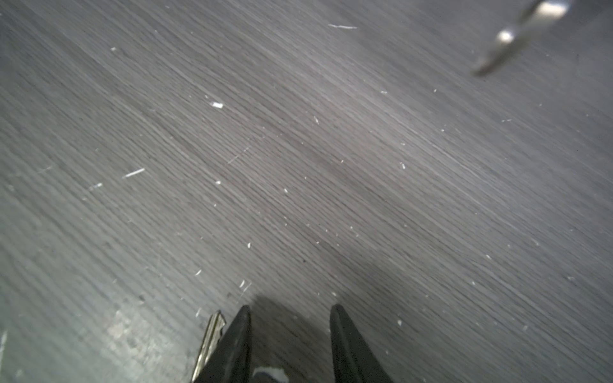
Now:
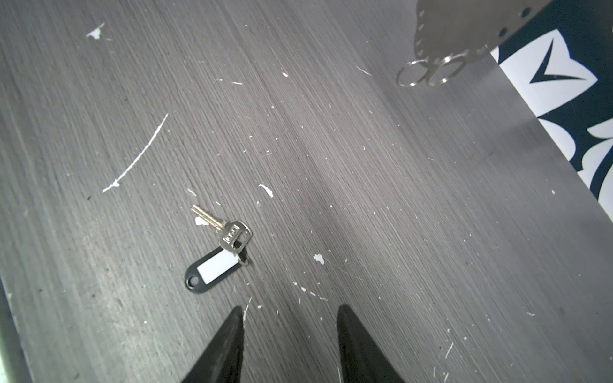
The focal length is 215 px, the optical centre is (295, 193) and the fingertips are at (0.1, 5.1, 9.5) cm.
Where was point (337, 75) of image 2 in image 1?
[306, 57]
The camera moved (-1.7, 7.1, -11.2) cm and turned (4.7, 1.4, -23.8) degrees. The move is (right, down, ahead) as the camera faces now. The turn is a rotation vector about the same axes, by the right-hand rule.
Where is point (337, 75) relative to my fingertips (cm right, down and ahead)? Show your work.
Match in image 1: (306, 57)
Lens distortion: small, but non-square pixels can throw off triangulation
Depth by eye ~ 26.8 cm
Right of the camera ~ 5.3 cm
Down from the camera ~ -13.7 cm
From the fingertips = (right, down, depth) - fingertips = (5.3, -13.7, 26.8) - (0.1, 5.1, 9.5) = (5.2, -18.8, 17.3) cm
Between the fingers? no
